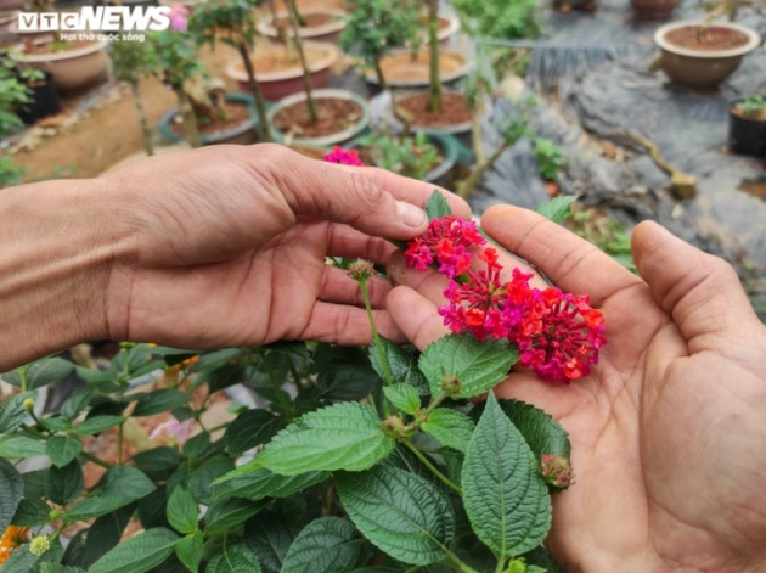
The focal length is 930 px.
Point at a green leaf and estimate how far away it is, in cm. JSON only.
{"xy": [503, 487], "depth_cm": 40.0}
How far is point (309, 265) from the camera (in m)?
0.573
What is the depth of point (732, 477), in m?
0.434
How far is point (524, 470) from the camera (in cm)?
40.3
